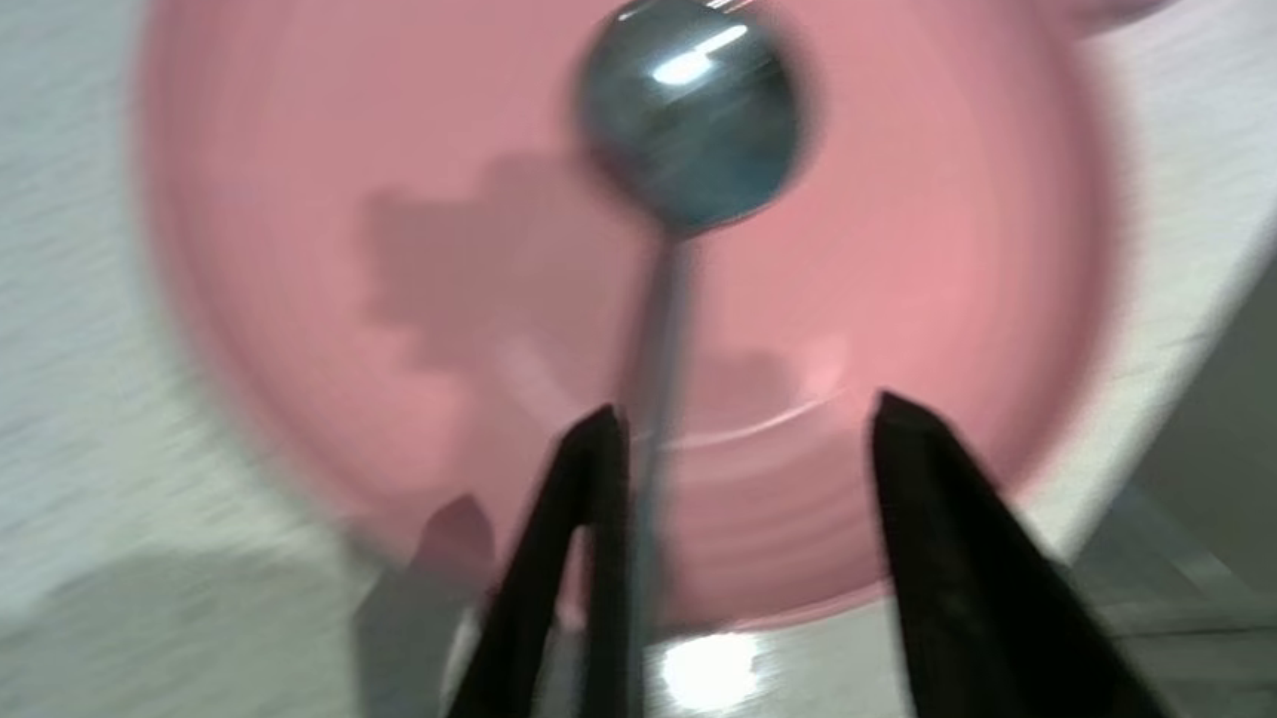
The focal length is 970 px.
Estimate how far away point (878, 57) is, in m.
0.218
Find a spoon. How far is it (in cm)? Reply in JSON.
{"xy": [690, 110], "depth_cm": 20.5}
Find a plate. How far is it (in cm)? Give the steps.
Position in the image: (921, 227)
Endpoints: (165, 280), (1108, 280)
Apparent size = 1108 - 165 = 943 px
Physical size ≈ 19.0 cm
Distance = focal length × physical size / apparent size = 970 × 19.0 / 943 = 19.5 cm
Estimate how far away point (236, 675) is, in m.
0.179
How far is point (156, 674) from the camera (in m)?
0.176
